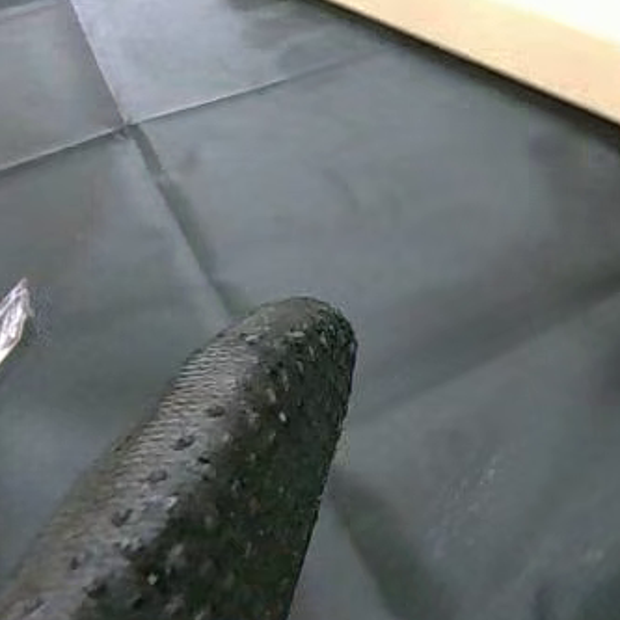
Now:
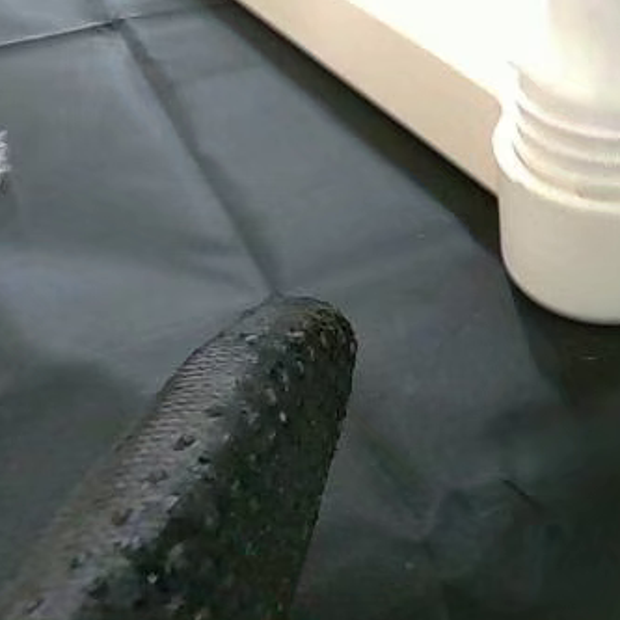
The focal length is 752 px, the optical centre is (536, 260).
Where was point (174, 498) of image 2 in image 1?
on the gripper
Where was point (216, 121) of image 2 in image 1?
[232, 243]
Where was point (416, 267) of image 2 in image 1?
[438, 405]
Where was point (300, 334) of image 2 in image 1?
on the gripper
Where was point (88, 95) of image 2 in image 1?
[106, 221]
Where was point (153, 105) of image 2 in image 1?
[169, 228]
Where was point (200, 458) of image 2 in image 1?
on the gripper
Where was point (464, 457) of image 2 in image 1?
out of view
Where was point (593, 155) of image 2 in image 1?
moved
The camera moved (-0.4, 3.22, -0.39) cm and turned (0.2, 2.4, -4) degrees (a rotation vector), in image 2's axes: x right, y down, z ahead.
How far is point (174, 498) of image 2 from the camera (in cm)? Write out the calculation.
In image 1: it moves with the camera, so can't triangulate
Depth by eye ≈ 5.9 cm
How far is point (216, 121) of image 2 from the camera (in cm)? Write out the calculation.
In image 1: (232, 243)
Lens distortion: small
Without the rotation = (232, 243) rotated by (-0.2, -2.4, 4) degrees = (197, 223)
Shift in y = 223 - 121 = 102 px
Pixels from centre = 223 - 260 = -37 px
Depth = (focal length * move down - pixels from centre * move ahead) / shift = (752 * 3.22 - (-37) * (-0.39)) / 102 = (2421.44 - 14.43) / 102 = 2407.01 / 102 = 23.6 cm
